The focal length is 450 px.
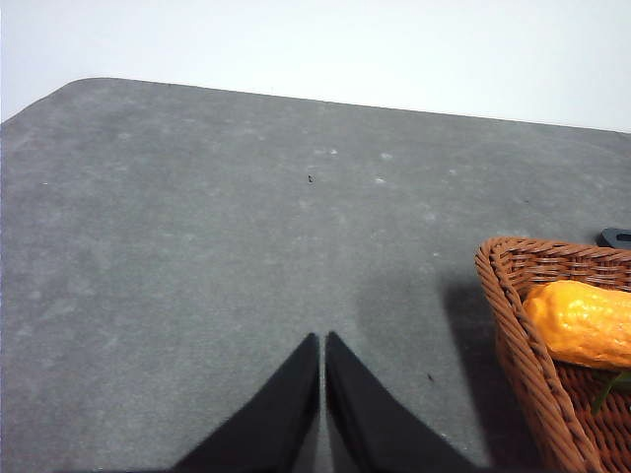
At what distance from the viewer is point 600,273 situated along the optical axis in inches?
11.85

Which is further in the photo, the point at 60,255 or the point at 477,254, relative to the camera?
the point at 60,255

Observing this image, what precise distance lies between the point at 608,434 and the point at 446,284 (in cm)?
14.5

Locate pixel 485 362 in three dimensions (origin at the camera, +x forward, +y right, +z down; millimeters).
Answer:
(290, 101, 82)

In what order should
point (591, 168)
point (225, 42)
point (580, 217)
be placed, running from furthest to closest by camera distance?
1. point (225, 42)
2. point (591, 168)
3. point (580, 217)

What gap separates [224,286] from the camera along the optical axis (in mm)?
321

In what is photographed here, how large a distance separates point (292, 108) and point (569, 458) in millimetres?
600

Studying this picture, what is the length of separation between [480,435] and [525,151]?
0.498 meters

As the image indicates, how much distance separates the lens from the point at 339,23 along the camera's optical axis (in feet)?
2.172

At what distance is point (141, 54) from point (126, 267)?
0.478m

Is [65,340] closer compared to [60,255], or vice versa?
[65,340]

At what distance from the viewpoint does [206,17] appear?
0.651 m

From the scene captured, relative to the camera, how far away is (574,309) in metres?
0.251

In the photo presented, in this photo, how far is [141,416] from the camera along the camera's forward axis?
230 millimetres

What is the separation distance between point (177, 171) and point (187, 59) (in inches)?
12.07

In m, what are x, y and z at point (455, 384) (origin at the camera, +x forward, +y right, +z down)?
(0.272, 0.077, 0.090)

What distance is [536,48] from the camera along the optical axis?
692 mm

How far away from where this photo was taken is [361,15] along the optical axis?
0.657m

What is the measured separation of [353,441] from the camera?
0.076 metres

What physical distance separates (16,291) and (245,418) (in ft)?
0.926

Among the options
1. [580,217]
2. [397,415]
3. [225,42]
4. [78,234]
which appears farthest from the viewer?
[225,42]

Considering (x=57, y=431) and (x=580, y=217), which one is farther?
(x=580, y=217)

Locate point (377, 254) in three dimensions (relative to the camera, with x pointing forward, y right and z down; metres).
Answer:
(0.378, 0.041, 0.016)
